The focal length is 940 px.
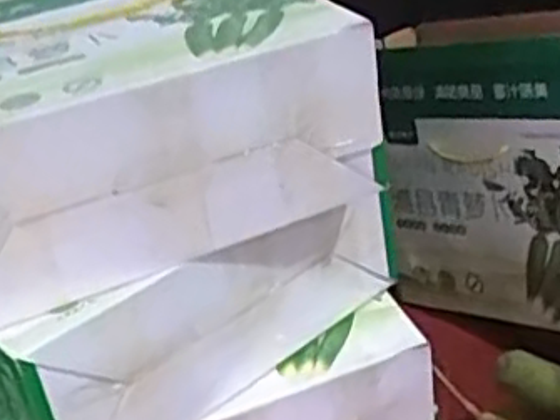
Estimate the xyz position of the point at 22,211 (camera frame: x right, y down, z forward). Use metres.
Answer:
(-0.172, 0.001, 0.641)

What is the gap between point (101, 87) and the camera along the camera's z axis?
64.5 cm

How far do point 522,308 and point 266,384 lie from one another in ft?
1.610

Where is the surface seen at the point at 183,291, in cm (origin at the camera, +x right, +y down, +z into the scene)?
(-7.3, 6.2, 72.1)

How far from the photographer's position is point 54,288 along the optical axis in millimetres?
679

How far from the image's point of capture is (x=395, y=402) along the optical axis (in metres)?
0.822

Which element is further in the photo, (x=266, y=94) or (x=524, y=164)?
(x=524, y=164)

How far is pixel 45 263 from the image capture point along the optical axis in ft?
2.188

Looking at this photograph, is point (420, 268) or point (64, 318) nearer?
point (64, 318)

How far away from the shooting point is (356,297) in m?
0.882

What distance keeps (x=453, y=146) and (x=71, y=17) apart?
0.521 metres

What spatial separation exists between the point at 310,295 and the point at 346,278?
0.040 meters

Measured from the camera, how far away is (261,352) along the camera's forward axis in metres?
0.824

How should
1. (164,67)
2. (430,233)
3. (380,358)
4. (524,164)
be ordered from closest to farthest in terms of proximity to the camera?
(164,67)
(380,358)
(524,164)
(430,233)

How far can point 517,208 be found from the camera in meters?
1.101

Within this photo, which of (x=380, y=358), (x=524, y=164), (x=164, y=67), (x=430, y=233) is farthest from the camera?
(x=430, y=233)

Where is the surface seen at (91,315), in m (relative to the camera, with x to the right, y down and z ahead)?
(-0.132, 0.074, 0.670)

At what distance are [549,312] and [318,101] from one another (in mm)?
575

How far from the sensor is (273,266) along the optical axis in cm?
76.9

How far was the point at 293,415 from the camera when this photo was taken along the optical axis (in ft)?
2.593

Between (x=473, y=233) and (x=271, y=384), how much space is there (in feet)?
1.542

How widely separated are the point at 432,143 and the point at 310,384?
0.478 metres

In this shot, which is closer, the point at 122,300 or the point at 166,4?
the point at 122,300
